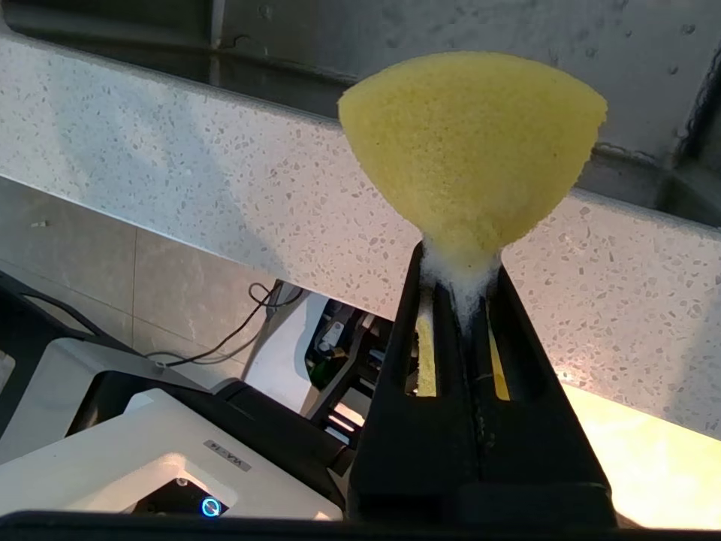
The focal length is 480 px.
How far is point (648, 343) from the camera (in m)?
0.253
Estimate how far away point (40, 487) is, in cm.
27.0
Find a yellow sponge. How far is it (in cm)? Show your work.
Pixel: (471, 125)
Edges: (392, 204), (541, 64)
Size in the image = √((541 − 392)² + (204 − 64)²) = 204 px
Real size ≈ 4.3 cm
Depth = focal length × real size / size in the image = 480 × 4.3 / 204 = 10.1 cm
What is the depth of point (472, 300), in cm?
10.6
